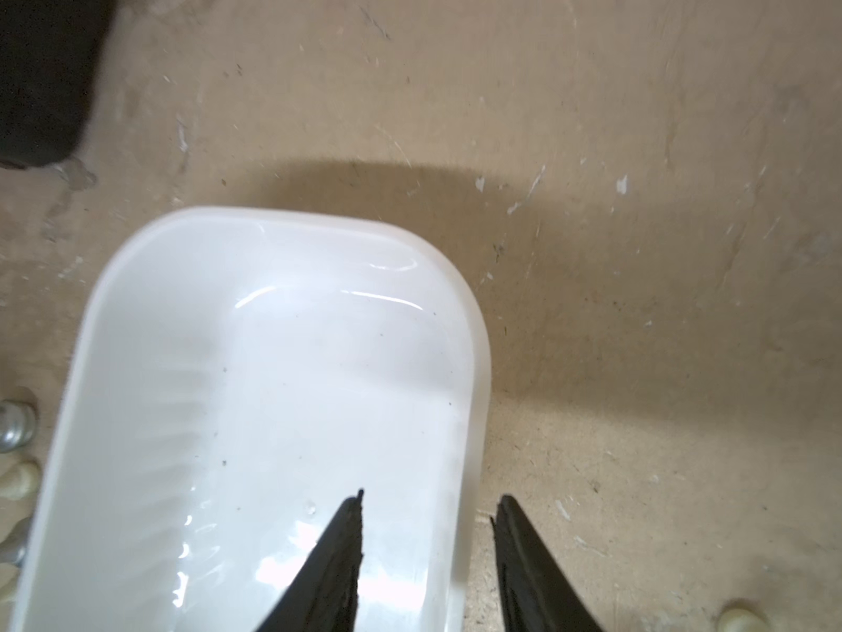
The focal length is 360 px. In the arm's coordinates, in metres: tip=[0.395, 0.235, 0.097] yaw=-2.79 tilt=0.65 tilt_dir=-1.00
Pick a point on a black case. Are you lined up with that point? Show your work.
Black case: pixel (9, 53)
Where the gripper would land, going straight down: (454, 456)
Offset right in the image ≈ -0.244 m
Offset up in the image ≈ 0.198 m
Image right, in the arm's axes = (cos(yaw), sin(yaw)) = (cos(-2.79), sin(-2.79)) = (-0.939, -0.344)
Image up, in the arm's axes = (-sin(yaw), cos(yaw)) = (0.344, -0.939)
Move = offset right × image right + offset up × image up = -0.244 × (-0.939, -0.344) + 0.198 × (0.344, -0.939) = (0.297, -0.102) m
Target = tip + move = (0.395, 0.235) + (0.297, -0.102) = (0.692, 0.133) m
Distance to move = √(0.297² + (-0.102)²) = 0.314 m
Lined up (within 0.02 m)? 0.314 ≥ 0.02, so no
